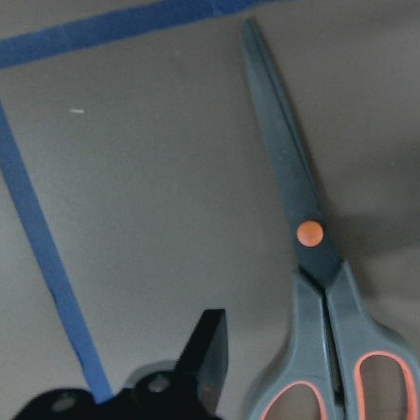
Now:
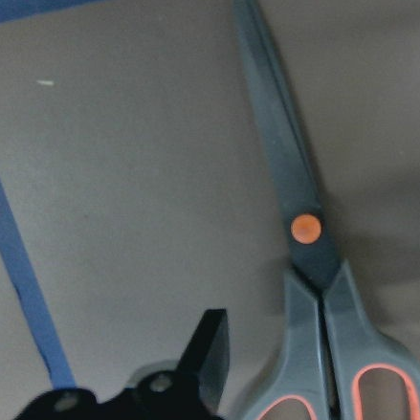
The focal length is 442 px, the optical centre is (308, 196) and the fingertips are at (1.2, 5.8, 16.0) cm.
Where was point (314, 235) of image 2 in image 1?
[317, 239]
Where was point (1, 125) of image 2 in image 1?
[38, 149]
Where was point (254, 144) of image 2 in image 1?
[262, 159]
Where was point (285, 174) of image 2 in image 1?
[290, 186]
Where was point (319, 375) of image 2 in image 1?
[324, 362]
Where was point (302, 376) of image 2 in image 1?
[310, 364]
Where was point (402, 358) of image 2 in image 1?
[398, 346]
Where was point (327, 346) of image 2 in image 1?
[331, 335]
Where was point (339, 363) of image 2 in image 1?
[342, 351]
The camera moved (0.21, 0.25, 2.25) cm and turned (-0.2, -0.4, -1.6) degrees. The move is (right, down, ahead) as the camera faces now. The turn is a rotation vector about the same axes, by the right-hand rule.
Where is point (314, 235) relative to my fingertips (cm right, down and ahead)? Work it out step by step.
In image 1: (317, 239)
Lens distortion: small
With the camera's turn undone = (317, 239) rotated by (0.2, 0.4, 1.6) degrees = (319, 238)
Parallax in x = 319 - 314 = 5 px, too small to triangulate
Depth ≈ 16.0 cm
Right of the camera = (x - centre x) · depth / focal length = (314 - 308) · 16.0 / 442 = 0.2 cm
Down from the camera = (y - centre y) · depth / focal length = (235 - 196) · 16.0 / 442 = 1.4 cm
Offset = (right, down, depth) - fingertips = (0.2, 1.4, 16.0) - (1.2, 5.8, 16.0) = (-1.0, -4.4, 0.0) cm
Between the fingers? no
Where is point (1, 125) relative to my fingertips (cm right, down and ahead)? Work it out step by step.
In image 1: (38, 149)
Lens distortion: small
With the camera's turn undone = (38, 149) rotated by (0.2, 0.4, 1.6) degrees = (44, 140)
Parallax in x = 44 - 1 = 43 px
Pixels from centre = 44 - 308 = -264 px
Depth = (focal length · move right - pixels from centre · move ahead) / parallax = (442 · 0.21 - (-264) · 2.25) / 43 = (92.82 - (-594)) / 43 = 686.82 / 43 = 16.0 cm
Right of the camera = (x - centre x) · depth / focal length = (1 - 308) · 16.0 / 442 = -11.1 cm
Down from the camera = (y - centre y) · depth / focal length = (125 - 196) · 16.0 / 442 = -2.6 cm
Offset = (right, down, depth) - fingertips = (-11.1, -2.6, 16.0) - (1.2, 5.8, 16.0) = (-12.3, -8.4, 0.0) cm
Between the fingers? no
